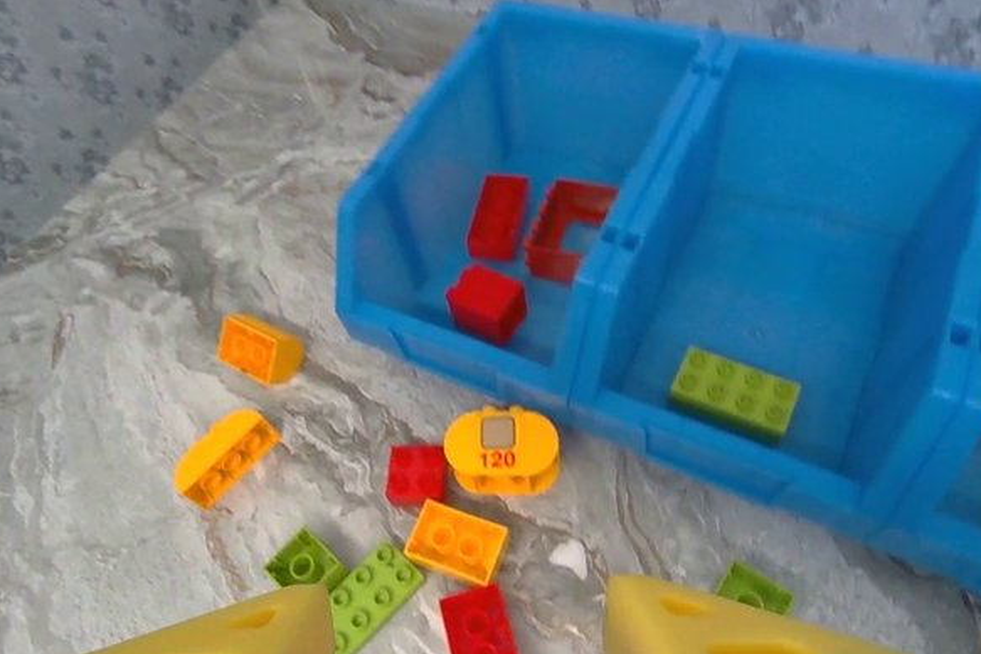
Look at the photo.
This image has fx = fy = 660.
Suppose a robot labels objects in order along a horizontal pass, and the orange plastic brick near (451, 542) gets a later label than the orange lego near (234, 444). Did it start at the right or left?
left

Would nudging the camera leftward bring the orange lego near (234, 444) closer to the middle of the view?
yes

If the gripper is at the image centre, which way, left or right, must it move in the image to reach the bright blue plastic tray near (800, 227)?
right

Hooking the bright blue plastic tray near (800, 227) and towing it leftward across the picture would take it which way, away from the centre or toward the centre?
toward the centre

